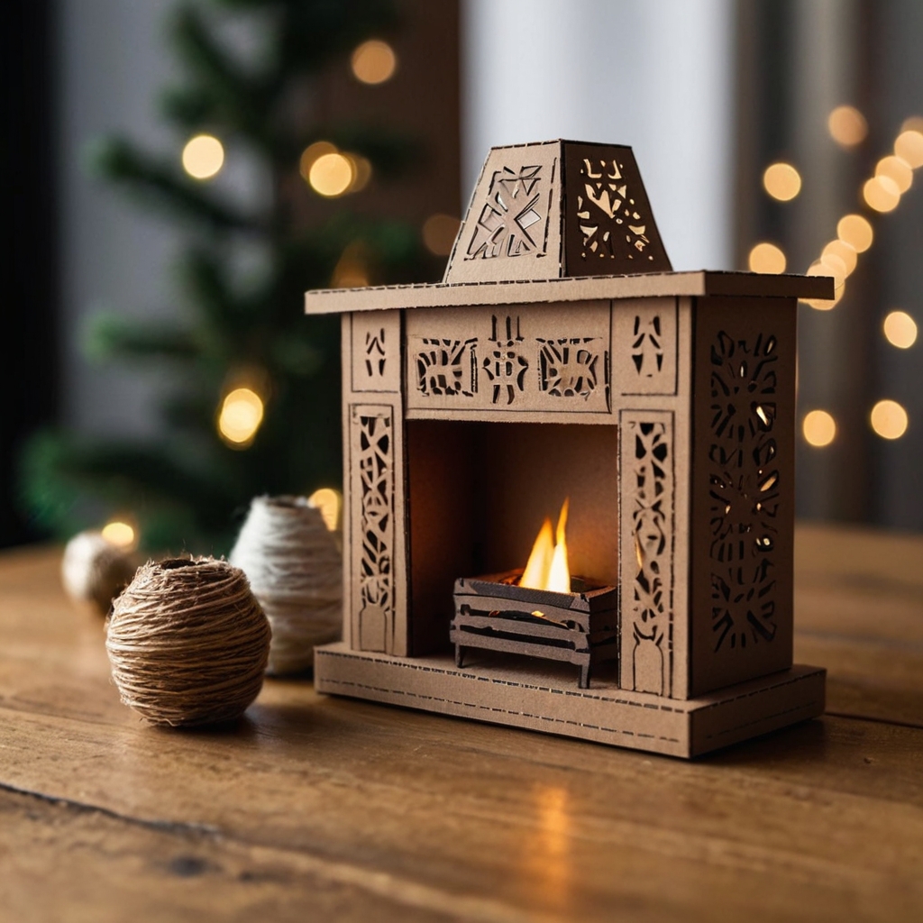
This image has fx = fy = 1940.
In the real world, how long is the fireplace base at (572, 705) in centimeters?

20.6

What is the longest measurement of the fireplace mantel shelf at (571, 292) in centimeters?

21.2

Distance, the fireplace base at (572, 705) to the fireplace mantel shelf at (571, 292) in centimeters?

16.6

